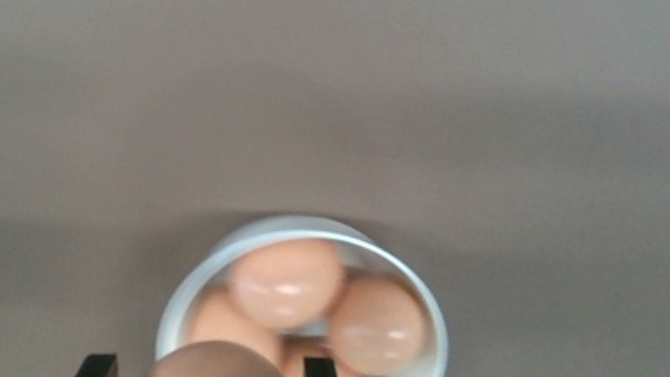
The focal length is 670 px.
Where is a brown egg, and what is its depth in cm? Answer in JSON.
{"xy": [215, 321], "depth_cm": 28.3}
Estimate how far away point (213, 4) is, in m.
0.278
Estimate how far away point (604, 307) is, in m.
0.323
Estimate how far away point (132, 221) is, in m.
0.308
